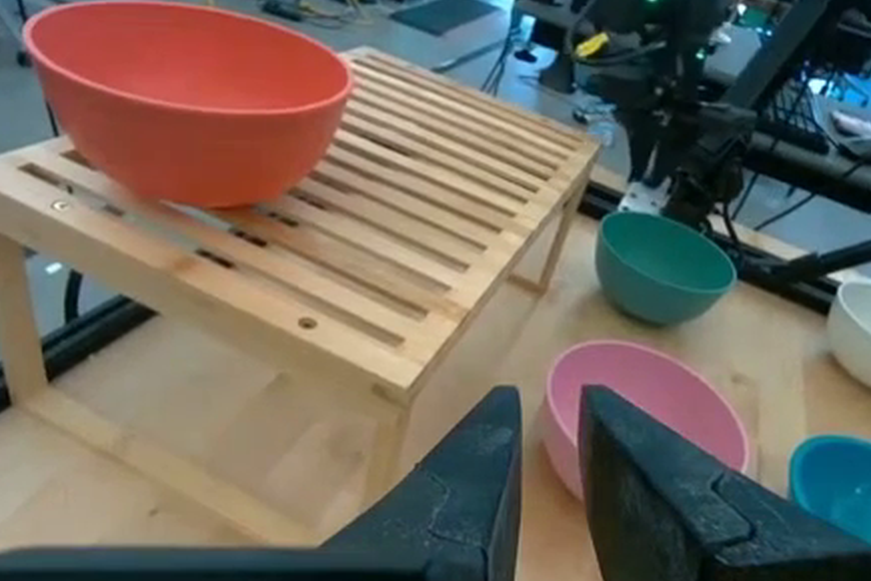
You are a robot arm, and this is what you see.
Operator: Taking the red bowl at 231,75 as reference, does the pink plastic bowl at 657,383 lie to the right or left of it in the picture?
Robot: Right
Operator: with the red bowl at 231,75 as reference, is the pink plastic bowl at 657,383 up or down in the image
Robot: Down
